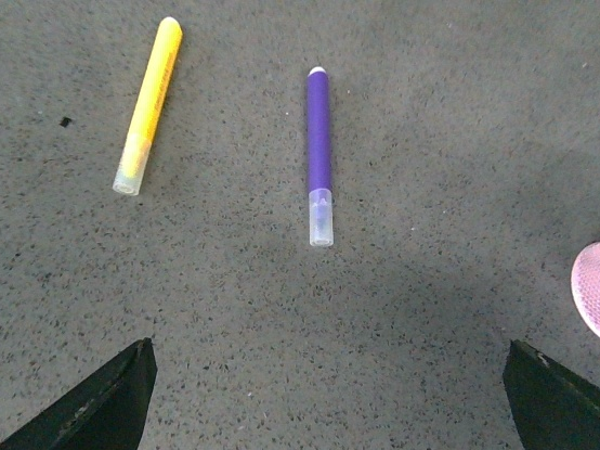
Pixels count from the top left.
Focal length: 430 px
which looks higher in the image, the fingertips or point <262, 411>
the fingertips
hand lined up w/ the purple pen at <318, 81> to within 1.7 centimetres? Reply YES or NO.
NO
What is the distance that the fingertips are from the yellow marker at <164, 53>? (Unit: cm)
27.0 centimetres
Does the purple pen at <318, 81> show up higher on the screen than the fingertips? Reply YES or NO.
YES
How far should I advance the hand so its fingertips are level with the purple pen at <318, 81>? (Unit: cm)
25.3 centimetres
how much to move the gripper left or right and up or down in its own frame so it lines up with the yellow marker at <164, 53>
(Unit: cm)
left 9.2 centimetres, up 4.9 centimetres
